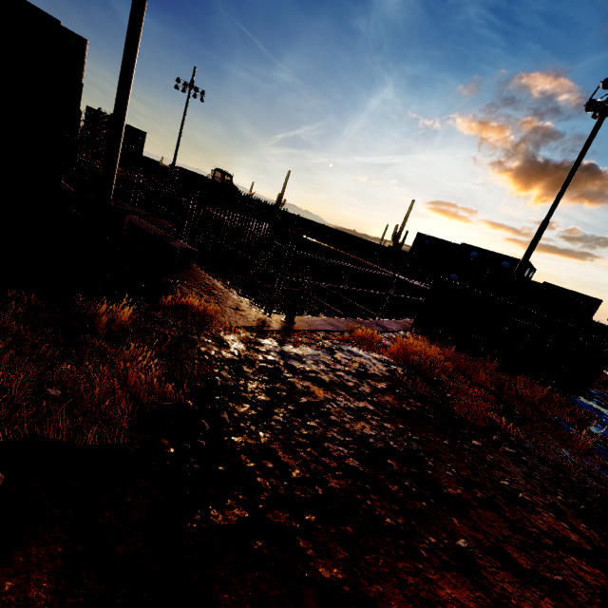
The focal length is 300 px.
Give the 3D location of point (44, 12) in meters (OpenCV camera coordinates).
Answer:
(-4.00, -4.48, 4.68)

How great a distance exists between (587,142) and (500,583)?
19.0 m

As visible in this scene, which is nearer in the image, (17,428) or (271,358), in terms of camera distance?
(17,428)

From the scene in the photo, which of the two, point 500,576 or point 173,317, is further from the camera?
point 173,317

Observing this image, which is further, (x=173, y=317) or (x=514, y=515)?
(x=173, y=317)

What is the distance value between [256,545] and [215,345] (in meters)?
2.30

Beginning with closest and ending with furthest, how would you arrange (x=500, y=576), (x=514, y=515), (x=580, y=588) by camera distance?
(x=500, y=576)
(x=580, y=588)
(x=514, y=515)

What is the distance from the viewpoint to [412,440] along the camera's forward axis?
130 inches

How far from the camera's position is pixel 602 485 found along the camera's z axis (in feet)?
13.5

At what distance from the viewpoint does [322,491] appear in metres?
2.30

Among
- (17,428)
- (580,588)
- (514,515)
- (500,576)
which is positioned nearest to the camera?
(17,428)

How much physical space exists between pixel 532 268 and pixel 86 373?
34864 millimetres

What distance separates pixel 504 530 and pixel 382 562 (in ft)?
4.65

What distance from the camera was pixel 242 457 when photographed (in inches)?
92.3

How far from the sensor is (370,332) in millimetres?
6773

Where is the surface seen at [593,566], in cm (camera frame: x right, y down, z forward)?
(247, 224, 259)

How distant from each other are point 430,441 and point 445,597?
177 cm

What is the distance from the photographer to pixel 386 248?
1303 inches

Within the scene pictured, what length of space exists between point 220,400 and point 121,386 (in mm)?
848

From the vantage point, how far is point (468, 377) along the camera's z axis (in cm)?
636

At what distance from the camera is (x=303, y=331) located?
5.54 m

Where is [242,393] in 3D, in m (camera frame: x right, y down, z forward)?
(-0.62, 0.92, 3.10)

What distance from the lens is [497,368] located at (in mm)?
7410
